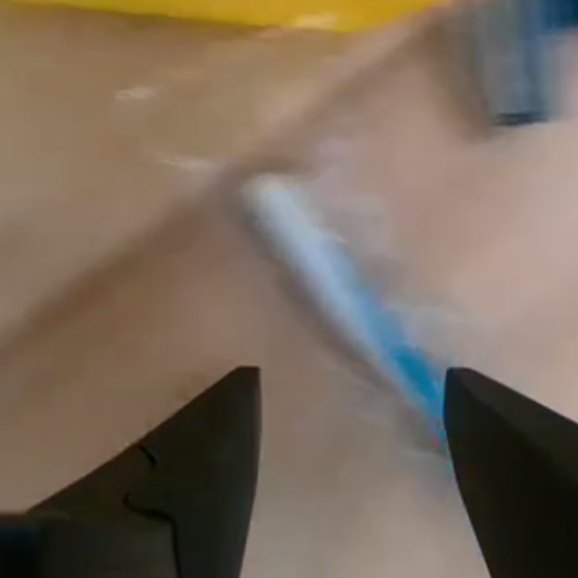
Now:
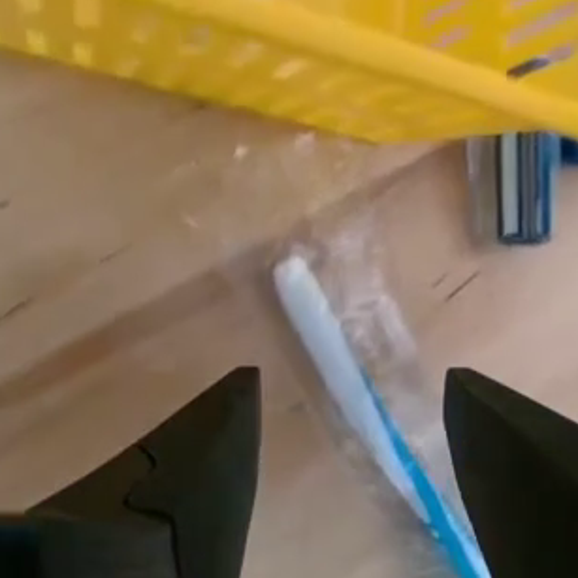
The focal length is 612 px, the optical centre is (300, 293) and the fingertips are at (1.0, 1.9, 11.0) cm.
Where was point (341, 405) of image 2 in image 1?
[340, 327]
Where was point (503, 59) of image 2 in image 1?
out of view
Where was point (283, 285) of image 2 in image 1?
[262, 207]
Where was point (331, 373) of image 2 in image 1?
[323, 296]
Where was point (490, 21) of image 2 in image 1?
out of view
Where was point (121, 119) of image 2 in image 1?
[55, 51]
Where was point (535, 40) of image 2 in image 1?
out of view
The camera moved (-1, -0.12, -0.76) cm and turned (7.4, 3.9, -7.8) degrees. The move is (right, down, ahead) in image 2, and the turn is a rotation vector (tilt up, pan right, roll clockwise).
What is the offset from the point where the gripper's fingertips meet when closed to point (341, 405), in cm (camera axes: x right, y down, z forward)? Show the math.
Match in image 1: (340, 327)
Lens distortion: small
With the camera's turn undone = (340, 327) rotated by (-7.4, -3.9, 7.8) degrees = (288, 409)
Disparity in x = 288 - 341 = -53 px
Pixels from centre = 288 - 300 = -12 px
Depth = (focal length * move right - pixels from centre * move ahead) / disparity = (612 * (-1) - (-12) * (-0.76)) / (-53) = (-612 - 9.12) / (-53) = -621.12 / (-53) = 11.7 cm
Right of the camera = (x - centre x) * depth / focal length = (341 - 300) * 11.7 / 612 = 0.8 cm
Down from the camera = (y - centre y) * depth / focal length = (405 - 293) * 11.7 / 612 = 2.1 cm
From the fingertips = (right, down, depth) - fingertips = (0.8, 2.1, 11.7) - (1.0, 1.9, 11.0) = (-0.2, 0.2, 0.7) cm
Would the fingertips close on that exact spot? maybe
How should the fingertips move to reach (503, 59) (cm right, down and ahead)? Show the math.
Match in image 1: out of view, so can't triangulate
Depth: about 10.4 cm
Right of the camera = (x - centre x) * depth / focal length = (503 - 300) * 10.4 / 612 = 3.4 cm
Down from the camera = (y - centre y) * depth / focal length = (59 - 293) * 10.4 / 612 = -4.0 cm
From the fingertips = (right, down, depth) - fingertips = (3.4, -4.0, 10.4) - (1.0, 1.9, 11.0) = (2.4, -5.9, -0.6) cm
Would the fingertips close on that exact spot? no
